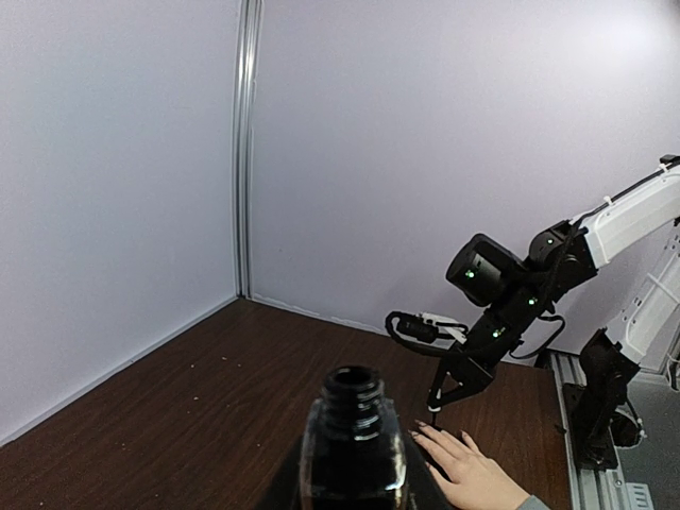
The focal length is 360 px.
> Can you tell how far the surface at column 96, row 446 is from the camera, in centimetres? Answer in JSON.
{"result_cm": 35.1}
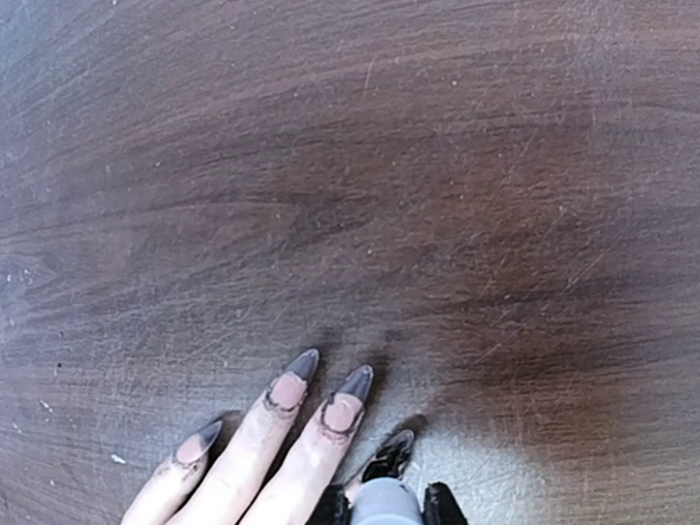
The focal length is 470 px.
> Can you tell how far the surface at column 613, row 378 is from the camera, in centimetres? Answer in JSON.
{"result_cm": 11.9}
